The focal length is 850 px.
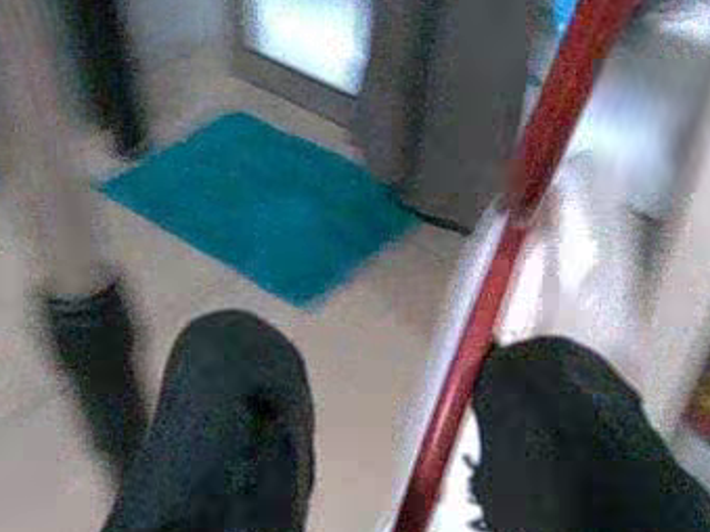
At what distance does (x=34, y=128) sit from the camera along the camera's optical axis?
205 millimetres

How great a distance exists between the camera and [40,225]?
0.735ft

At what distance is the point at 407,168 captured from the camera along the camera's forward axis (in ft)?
3.839

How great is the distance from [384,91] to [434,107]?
71mm

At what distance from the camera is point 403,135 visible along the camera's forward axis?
113.3cm

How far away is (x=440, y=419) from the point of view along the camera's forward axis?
0.327ft

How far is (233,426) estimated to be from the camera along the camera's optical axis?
72mm

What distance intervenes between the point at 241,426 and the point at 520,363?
0.033 meters

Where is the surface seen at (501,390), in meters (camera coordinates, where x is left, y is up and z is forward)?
(-0.015, -0.013, 0.090)

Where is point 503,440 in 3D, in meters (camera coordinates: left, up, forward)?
(-0.015, -0.018, 0.086)

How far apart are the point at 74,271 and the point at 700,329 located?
0.633 meters

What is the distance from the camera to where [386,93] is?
3.620 feet

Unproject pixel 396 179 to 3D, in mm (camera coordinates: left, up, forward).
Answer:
(-57, 120, 1180)

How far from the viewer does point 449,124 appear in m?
1.083

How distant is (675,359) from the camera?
771 mm
